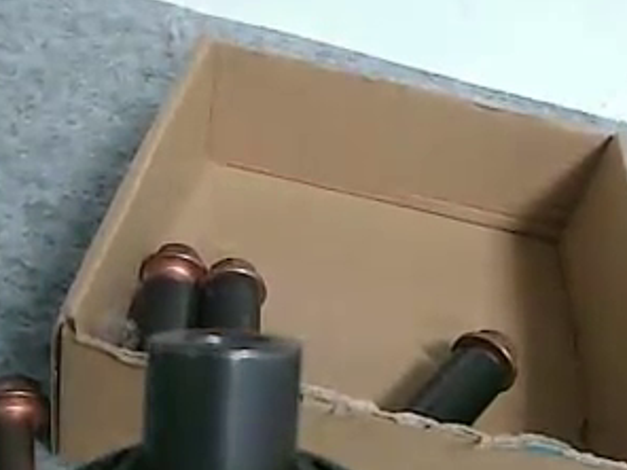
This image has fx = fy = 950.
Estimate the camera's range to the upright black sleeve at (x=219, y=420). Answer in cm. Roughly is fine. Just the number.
11

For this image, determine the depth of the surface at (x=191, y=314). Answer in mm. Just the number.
277

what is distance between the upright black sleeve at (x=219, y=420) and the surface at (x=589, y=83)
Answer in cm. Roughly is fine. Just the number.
39

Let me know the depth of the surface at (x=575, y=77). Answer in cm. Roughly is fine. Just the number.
46

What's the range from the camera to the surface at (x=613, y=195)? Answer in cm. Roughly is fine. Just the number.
33

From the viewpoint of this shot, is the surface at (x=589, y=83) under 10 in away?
no

